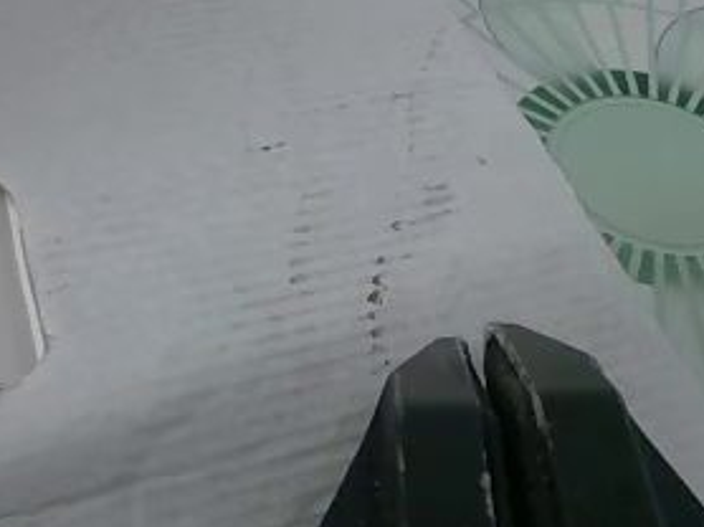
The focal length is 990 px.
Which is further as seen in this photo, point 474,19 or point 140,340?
point 474,19

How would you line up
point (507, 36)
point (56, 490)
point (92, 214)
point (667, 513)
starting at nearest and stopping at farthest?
point (667, 513) < point (56, 490) < point (92, 214) < point (507, 36)

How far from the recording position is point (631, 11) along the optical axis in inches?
6.16

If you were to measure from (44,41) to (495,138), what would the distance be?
6.2 cm

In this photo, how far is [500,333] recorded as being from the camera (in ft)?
0.326

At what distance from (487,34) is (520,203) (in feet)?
0.116

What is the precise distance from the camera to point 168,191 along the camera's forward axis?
0.121m

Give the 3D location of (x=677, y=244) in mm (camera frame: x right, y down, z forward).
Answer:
(41, -2, 124)

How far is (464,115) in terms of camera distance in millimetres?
135

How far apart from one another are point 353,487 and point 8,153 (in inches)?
2.60

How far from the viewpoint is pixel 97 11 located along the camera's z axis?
0.141 meters

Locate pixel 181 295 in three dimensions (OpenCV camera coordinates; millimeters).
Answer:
(-19, 4, 110)

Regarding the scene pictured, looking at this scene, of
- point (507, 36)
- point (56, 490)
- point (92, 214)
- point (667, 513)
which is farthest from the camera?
point (507, 36)

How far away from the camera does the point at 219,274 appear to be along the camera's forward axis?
11.3 centimetres

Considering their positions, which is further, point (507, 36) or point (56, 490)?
point (507, 36)

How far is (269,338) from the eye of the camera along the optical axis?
4.23 inches

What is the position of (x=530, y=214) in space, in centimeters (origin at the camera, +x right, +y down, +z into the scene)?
(2.2, -0.6, 12.4)

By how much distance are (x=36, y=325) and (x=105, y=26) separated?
0.051 metres

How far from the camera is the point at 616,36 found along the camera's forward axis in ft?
0.497

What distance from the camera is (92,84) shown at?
131 mm

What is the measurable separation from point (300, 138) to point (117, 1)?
3.6 centimetres

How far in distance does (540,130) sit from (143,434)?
68 millimetres
